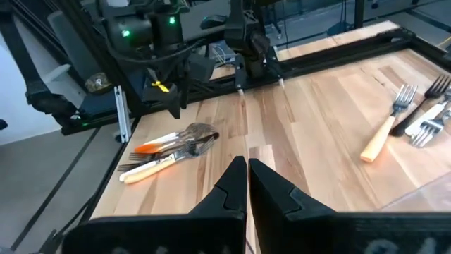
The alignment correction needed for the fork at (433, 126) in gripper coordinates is 30.4 centimetres right and 6.7 centimetres down.
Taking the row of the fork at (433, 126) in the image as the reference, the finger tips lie below it.
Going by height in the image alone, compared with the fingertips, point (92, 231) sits lower.
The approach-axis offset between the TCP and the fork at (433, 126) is 23.3 centimetres.
